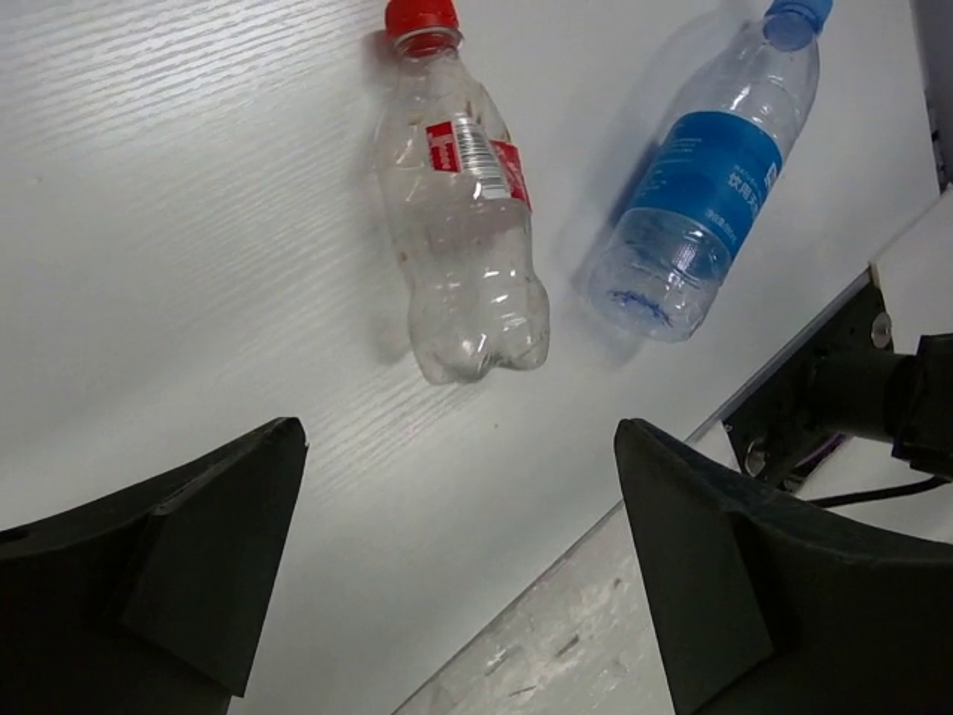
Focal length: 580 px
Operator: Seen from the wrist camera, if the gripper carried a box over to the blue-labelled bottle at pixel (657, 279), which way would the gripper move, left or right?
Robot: Right.
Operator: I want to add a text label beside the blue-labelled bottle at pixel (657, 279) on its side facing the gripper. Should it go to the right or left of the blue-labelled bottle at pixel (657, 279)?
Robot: Left.
